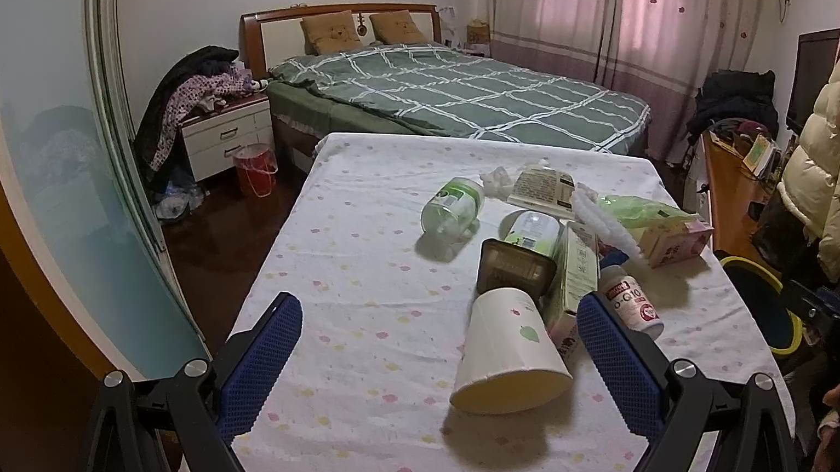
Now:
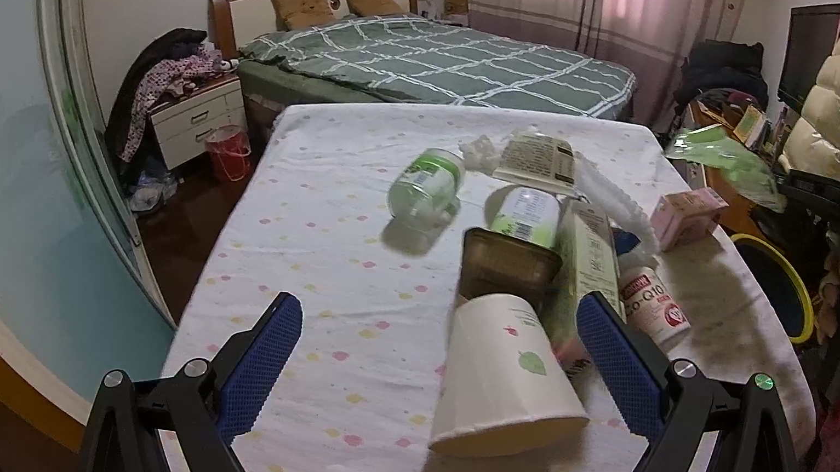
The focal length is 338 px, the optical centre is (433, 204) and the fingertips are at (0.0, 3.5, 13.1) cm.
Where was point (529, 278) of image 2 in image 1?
[530, 277]
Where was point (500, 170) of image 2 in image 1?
[512, 197]
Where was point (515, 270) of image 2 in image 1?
[520, 270]
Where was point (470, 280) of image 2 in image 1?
[486, 277]
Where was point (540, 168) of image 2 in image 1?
[545, 196]
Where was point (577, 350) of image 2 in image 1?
[564, 330]
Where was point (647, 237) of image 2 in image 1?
[635, 254]
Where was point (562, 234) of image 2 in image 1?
[559, 247]
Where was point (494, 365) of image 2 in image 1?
[501, 334]
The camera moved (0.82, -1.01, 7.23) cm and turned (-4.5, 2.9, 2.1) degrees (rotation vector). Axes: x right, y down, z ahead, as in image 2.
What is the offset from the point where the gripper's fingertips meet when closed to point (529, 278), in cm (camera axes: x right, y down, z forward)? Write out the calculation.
Match in image 1: (530, 277)
Lens distortion: small
Without the rotation = (530, 277) rotated by (4.5, -2.9, -2.1) degrees = (513, 246)
Shift in y = 246 − 278 = -32 px
Pixels from centre = 246 − 204 = 42 px
Depth = (focal length × move down − pixels from centre × move ahead) / shift = (338 × (-1.01) − 42 × 7.23) / (-32) = (-341.38 − 303.66) / (-32) = -645.04 / (-32) = 20.2 cm
Right of the camera ≈ 6.0 cm
Down from the camera ≈ 4.6 cm
Offset = (right, down, depth) − fingertips = (6.0, 4.6, 20.2) − (0.0, 3.5, 13.1) = (6.0, 1.1, 7.1) cm
Between the fingers? no
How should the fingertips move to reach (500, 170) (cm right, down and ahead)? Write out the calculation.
Match in image 1: (512, 197)
Lens distortion: small
Without the rotation = (512, 197) rotated by (4.5, -2.9, -2.1) degrees = (494, 168)
Shift in x = 494 − 500 = -6 px, too small to triangulate
Depth ≈ 31.5 cm
Right of the camera = (x − centre x) × depth / focal length = (500 − 433) × 31.5 / 338 = 6.2 cm
Down from the camera = (y − centre y) × depth / focal length = (170 − 204) × 31.5 / 338 = -3.2 cm
Offset = (right, down, depth) − fingertips = (6.2, -3.2, 31.5) − (0.0, 3.5, 13.1) = (6.2, -6.7, 18.4) cm
Between the fingers? no
